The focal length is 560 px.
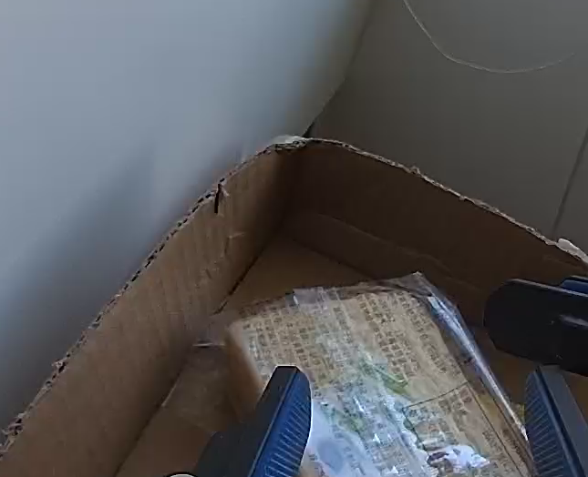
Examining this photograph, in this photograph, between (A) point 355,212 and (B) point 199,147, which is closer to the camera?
(A) point 355,212

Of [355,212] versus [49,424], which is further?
[355,212]

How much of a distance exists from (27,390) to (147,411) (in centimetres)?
5.4

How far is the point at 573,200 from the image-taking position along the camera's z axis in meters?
0.643

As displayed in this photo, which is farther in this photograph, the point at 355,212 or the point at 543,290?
the point at 355,212

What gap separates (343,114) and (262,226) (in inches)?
19.09

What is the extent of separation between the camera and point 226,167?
371 mm

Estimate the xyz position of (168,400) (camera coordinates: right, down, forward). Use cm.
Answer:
(-5.0, 6.1, 20.6)

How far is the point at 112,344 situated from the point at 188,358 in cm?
6.0

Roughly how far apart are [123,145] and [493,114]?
52.0 cm

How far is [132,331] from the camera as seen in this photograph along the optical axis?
0.175 metres

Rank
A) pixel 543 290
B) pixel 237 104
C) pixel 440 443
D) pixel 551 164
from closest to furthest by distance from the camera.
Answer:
1. pixel 543 290
2. pixel 440 443
3. pixel 237 104
4. pixel 551 164

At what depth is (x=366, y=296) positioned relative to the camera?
0.210m

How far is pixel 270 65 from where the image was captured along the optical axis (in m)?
0.363

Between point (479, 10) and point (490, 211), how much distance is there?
42.5cm

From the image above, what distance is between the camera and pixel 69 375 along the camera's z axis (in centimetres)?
14.6

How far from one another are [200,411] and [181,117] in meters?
0.136

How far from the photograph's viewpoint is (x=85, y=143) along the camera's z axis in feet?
0.617

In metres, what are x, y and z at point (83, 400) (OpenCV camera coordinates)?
(-0.064, 0.047, 0.154)

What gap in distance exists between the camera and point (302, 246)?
0.908ft

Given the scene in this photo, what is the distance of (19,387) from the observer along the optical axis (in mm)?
195

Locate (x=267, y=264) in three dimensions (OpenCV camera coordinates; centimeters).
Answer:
(-1.3, 1.2, 26.3)

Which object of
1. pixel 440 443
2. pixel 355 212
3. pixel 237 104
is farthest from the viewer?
pixel 237 104
